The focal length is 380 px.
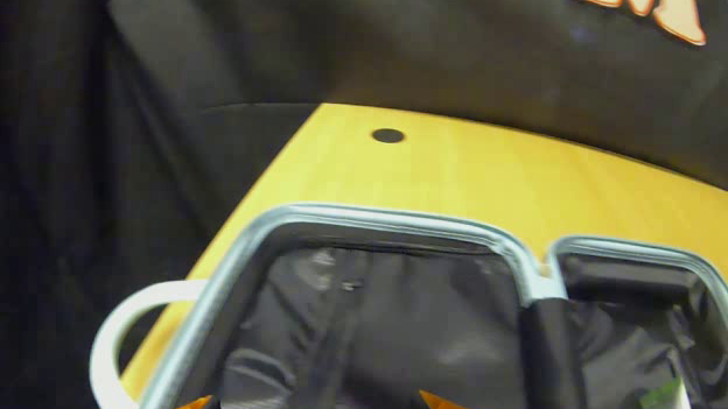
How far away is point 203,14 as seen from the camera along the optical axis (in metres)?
0.567

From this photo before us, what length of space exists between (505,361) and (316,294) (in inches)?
5.81

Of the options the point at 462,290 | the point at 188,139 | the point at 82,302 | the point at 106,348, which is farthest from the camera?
the point at 188,139

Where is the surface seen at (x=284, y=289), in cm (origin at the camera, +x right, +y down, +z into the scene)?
(-5.9, 7.2, 26.7)

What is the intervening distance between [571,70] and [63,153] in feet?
2.809

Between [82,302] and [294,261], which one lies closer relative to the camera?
[294,261]

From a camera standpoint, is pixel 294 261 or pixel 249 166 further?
pixel 249 166

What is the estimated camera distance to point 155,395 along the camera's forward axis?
0.513ft

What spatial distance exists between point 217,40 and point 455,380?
705 millimetres

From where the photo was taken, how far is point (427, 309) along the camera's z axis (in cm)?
25.8

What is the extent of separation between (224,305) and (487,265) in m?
0.205

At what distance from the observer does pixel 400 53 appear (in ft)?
1.969

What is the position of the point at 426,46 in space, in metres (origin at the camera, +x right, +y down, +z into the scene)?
(0.113, -0.309, 0.582)

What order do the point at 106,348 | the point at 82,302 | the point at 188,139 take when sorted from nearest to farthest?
the point at 106,348
the point at 82,302
the point at 188,139

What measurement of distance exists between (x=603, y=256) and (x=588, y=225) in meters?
0.168

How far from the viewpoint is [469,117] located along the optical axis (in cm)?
65.7

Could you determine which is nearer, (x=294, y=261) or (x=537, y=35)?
(x=294, y=261)

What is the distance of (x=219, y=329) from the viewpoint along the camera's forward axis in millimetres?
216

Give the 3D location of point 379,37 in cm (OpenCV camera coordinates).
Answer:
(3.6, -32.8, 58.7)

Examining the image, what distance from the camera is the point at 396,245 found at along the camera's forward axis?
1.003ft

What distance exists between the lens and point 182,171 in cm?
74.6

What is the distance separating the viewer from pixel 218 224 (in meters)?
0.836

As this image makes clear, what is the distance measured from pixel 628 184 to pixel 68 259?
975mm
